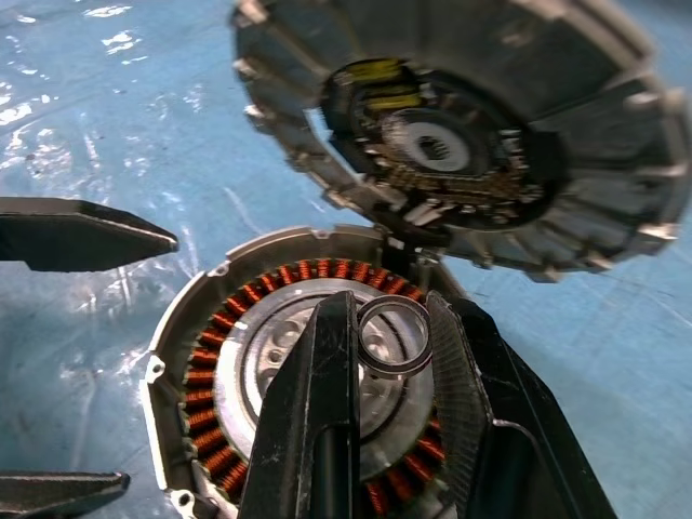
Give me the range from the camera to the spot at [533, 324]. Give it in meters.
around 0.156 meters
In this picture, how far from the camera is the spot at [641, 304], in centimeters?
around 16.0 centimeters
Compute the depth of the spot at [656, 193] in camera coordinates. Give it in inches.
around 2.7 inches
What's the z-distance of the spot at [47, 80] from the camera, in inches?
around 10.8 inches
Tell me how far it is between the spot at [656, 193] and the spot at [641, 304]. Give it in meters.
around 0.114 meters
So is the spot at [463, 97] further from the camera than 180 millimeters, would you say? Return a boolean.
false
